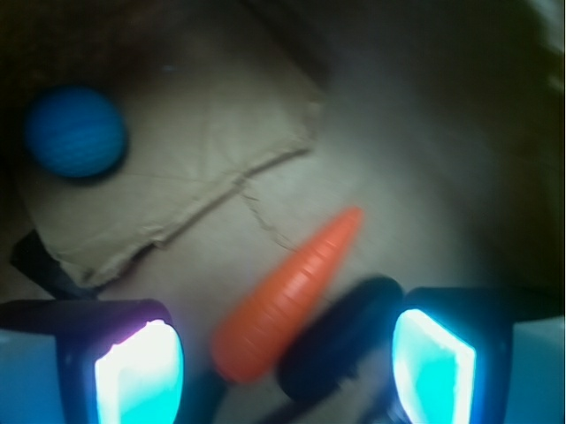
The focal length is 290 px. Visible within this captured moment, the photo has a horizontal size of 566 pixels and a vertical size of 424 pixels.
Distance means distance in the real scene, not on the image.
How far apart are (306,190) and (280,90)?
0.051 metres

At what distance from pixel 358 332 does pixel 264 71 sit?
13.2 cm

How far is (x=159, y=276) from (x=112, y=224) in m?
0.034

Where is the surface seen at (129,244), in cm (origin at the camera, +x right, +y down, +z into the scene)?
(-6.2, 1.2, 12.7)

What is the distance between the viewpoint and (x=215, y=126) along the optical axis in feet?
0.475

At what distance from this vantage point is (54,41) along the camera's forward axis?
0.412 feet

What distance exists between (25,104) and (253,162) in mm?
120

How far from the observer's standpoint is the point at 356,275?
140 mm

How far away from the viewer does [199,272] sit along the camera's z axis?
14.2 cm

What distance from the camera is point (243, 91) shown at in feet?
0.476

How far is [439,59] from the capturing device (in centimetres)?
10.5

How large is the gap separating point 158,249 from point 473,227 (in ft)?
0.504

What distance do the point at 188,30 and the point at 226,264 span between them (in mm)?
123

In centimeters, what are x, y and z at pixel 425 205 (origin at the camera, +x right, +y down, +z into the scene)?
(7.7, -0.5, 14.1)

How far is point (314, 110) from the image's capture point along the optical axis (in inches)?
5.61

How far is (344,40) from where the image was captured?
0.133 meters

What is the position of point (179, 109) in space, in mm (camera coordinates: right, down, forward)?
(-45, -54, 146)

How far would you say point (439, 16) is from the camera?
93 mm
